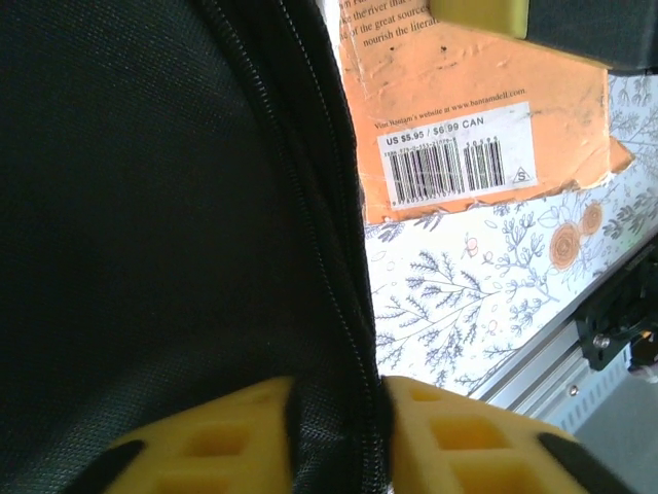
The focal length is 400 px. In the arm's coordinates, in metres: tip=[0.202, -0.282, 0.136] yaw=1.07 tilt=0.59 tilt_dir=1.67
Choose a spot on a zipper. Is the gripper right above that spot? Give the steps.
Zipper: pixel (368, 453)
Where the gripper would land: (340, 394)
Error right in the image: about 0.002 m
Error up in the image: about -0.010 m
Image right, in the arm's axes = (cos(yaw), sin(yaw)) = (cos(1.07), sin(1.07)) = (0.480, 0.877)
Image up, in the arm's axes = (-sin(yaw), cos(yaw)) = (-0.877, 0.480)
Move = error right * image right + error up * image up = 0.002 * (0.480, 0.877) + (-0.010) * (-0.877, 0.480) = (0.010, -0.003) m
New position = tip + move = (0.202, -0.282) + (0.010, -0.003) = (0.212, -0.285) m
Length of the move = sqrt(0.010^2 + (-0.003)^2) = 0.010 m
Lined up (within 0.02 m)? 0.010 < 0.02, so yes
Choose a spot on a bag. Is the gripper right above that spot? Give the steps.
Bag: pixel (211, 97)
Where the gripper would land: (340, 394)
Error right in the image: about -0.020 m
Error up in the image: about 0.071 m
Image right, in the arm's axes = (cos(yaw), sin(yaw)) = (cos(1.07), sin(1.07)) = (0.480, 0.877)
Image up, in the arm's axes = (-sin(yaw), cos(yaw)) = (-0.877, 0.480)
Move = error right * image right + error up * image up = -0.020 * (0.480, 0.877) + 0.071 * (-0.877, 0.480) = (-0.072, 0.017) m
New position = tip + move = (0.202, -0.282) + (-0.072, 0.017) = (0.130, -0.265) m
Length of the move = sqrt((-0.072)^2 + 0.017^2) = 0.074 m
Lined up (within 0.02 m)? 0.074 >= 0.02, so no
